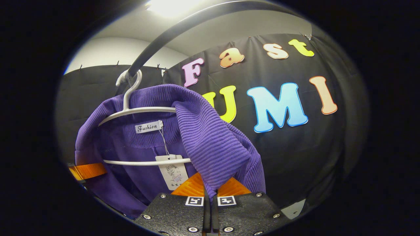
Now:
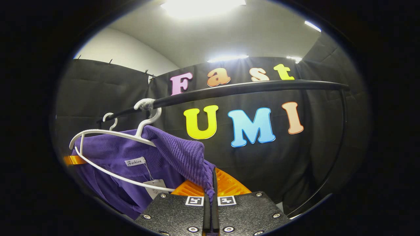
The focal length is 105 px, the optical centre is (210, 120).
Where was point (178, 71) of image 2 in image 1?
[189, 59]
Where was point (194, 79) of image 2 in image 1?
[206, 63]
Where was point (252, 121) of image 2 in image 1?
[277, 99]
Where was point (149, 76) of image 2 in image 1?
[162, 69]
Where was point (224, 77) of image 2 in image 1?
[237, 56]
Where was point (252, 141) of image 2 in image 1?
[280, 124]
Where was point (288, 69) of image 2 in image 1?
[304, 44]
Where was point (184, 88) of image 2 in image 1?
[197, 73]
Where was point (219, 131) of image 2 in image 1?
[239, 115]
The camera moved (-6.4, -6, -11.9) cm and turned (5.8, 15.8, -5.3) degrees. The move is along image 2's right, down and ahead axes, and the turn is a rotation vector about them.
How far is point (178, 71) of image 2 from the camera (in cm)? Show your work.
In image 1: (189, 59)
Lens distortion: too large to triangulate
Depth by eye ≈ 107.6 cm
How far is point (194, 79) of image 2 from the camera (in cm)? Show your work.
In image 1: (206, 63)
Lens distortion: too large to triangulate
Depth by eye ≈ 100.8 cm
